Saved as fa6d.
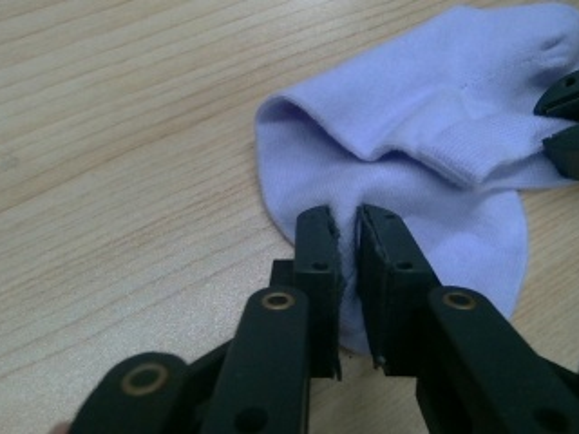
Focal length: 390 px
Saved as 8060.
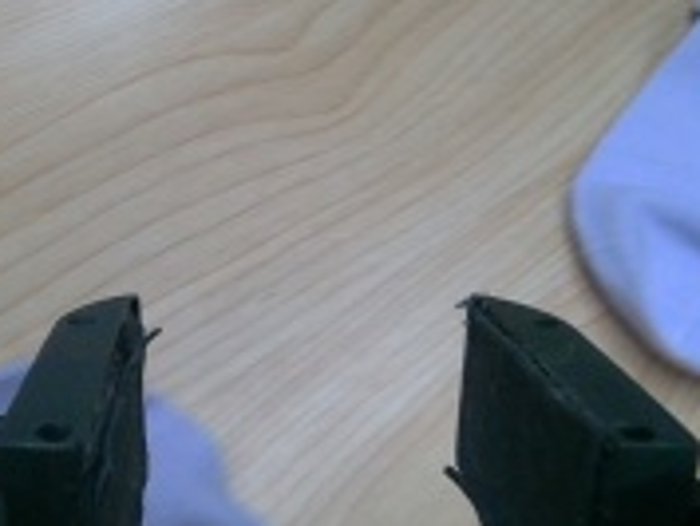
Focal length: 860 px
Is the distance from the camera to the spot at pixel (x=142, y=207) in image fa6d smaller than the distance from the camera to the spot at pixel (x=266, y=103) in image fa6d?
no
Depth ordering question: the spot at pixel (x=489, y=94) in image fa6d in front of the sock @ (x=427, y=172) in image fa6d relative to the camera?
no
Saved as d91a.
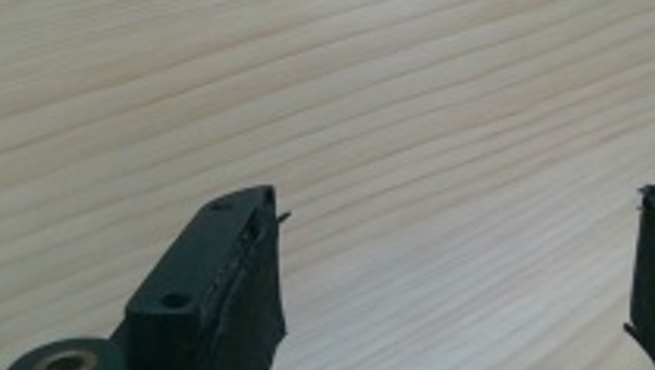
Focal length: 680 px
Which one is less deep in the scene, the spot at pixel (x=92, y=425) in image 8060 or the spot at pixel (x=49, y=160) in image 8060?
the spot at pixel (x=92, y=425) in image 8060
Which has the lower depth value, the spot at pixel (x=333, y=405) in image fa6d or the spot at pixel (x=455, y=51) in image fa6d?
the spot at pixel (x=333, y=405) in image fa6d
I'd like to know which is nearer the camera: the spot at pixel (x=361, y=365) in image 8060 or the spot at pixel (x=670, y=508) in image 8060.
the spot at pixel (x=670, y=508) in image 8060
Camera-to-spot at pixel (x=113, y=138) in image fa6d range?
approx. 128 mm
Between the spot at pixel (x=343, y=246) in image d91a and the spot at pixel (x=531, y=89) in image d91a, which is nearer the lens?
the spot at pixel (x=343, y=246) in image d91a
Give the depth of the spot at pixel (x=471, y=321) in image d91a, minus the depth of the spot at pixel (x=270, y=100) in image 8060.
-70 mm
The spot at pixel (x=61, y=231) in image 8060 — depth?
approx. 195 mm
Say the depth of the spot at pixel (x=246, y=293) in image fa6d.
approx. 110 mm
